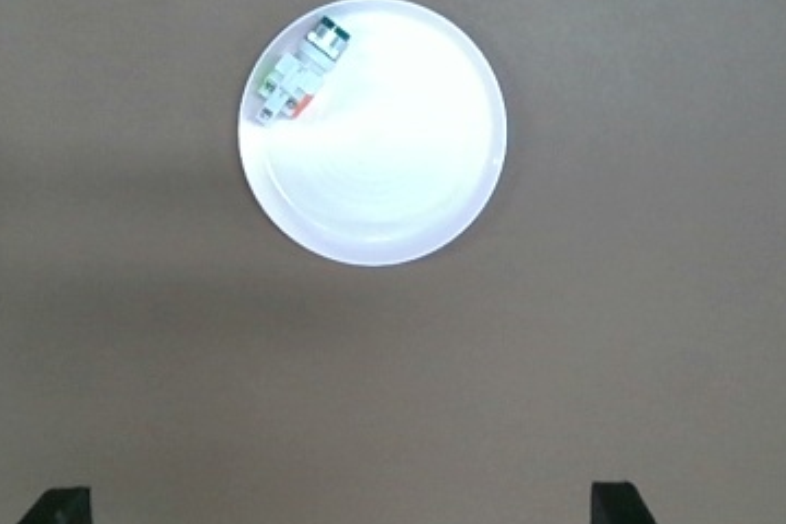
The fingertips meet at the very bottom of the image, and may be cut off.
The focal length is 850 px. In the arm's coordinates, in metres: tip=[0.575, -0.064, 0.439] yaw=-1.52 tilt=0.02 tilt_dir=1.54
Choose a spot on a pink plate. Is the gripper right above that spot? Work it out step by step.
Pink plate: at (405, 169)
Going straight down, the gripper lands at: (390, 206)
Error right in the picture ≈ 0.011 m
Error up in the picture ≈ 0.026 m
Picture right, in the arm's axes = (cos(yaw), sin(yaw)) = (cos(-1.52), sin(-1.52)) = (0.051, -0.999)
Picture up, in the arm's axes = (-sin(yaw), cos(yaw)) = (0.999, 0.051)
Move = error right * picture right + error up * picture up = 0.011 * (0.051, -0.999) + 0.026 * (0.999, 0.051) = (0.027, -0.010) m
Goal = tip + move = (0.575, -0.064) + (0.027, -0.010) = (0.602, -0.074) m
Distance to move = sqrt(0.027^2 + (-0.010)^2) = 0.029 m
Lined up (within 0.02 m)? 0.029 >= 0.02, so no
